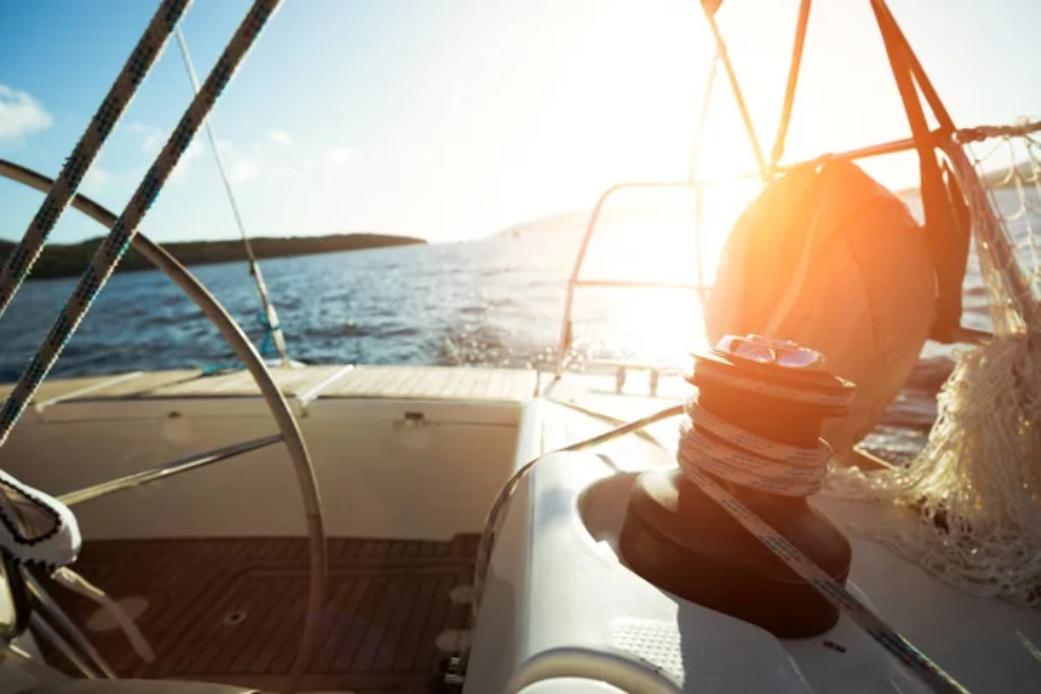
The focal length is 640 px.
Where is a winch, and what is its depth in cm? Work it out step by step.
Location: (755, 477)
Edges: (727, 613), (769, 339)
Span in the image = sqrt((769 - 727)**2 + (613 - 339)**2) = 277 px
Physical span ~ 17.0 cm
Distance = focal length * physical span / span in the image = 640 * 17.0 / 277 = 39.3 cm
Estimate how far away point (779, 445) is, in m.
0.386
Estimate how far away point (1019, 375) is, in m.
0.532
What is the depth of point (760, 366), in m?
0.380
